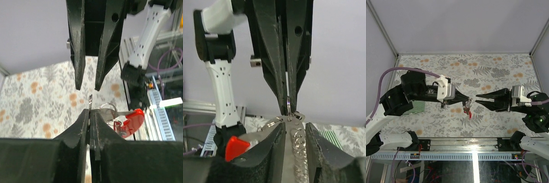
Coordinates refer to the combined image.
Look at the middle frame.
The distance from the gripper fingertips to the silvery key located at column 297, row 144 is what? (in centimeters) The silvery key located at column 297, row 144 is 3.0 centimeters away.
